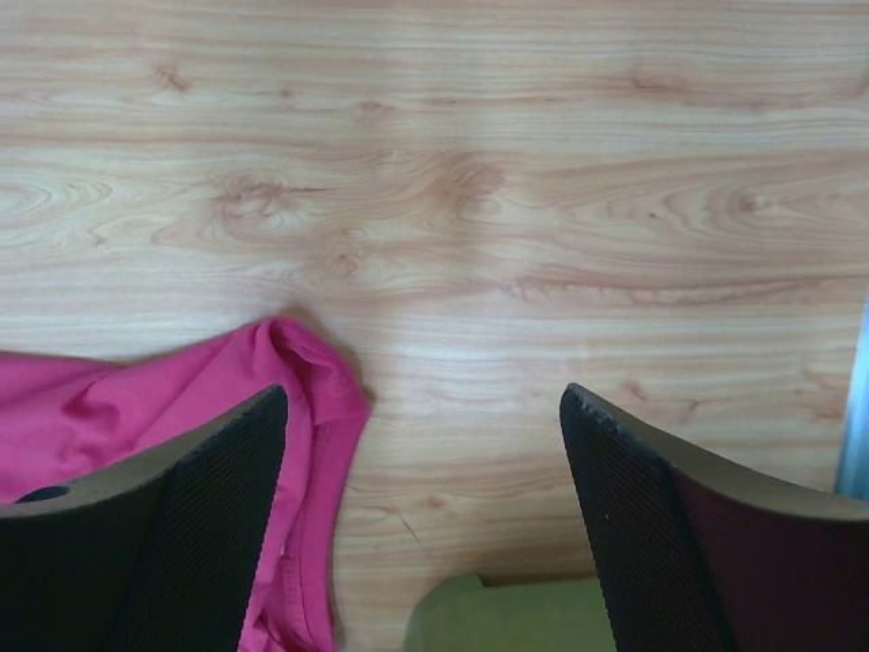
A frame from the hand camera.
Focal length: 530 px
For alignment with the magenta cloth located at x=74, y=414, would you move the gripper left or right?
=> left
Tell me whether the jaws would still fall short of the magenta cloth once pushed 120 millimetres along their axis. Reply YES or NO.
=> NO
